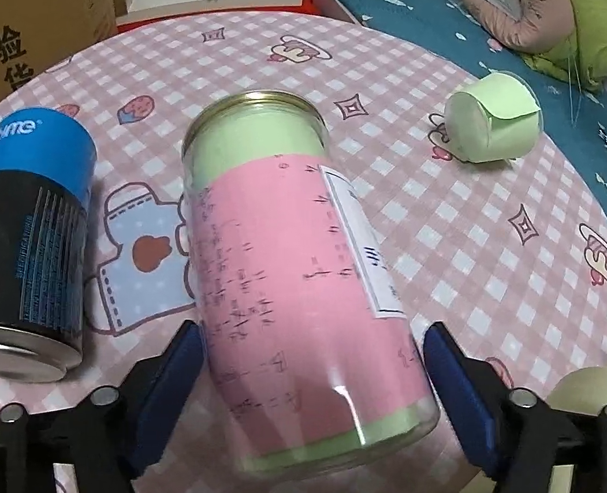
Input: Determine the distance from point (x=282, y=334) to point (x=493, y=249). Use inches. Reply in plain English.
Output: It's about 6.1 inches.
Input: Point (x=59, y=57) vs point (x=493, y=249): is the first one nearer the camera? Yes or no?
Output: No
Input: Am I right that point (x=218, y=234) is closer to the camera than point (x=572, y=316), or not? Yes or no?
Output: Yes
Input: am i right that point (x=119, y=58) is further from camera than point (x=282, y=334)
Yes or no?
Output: Yes
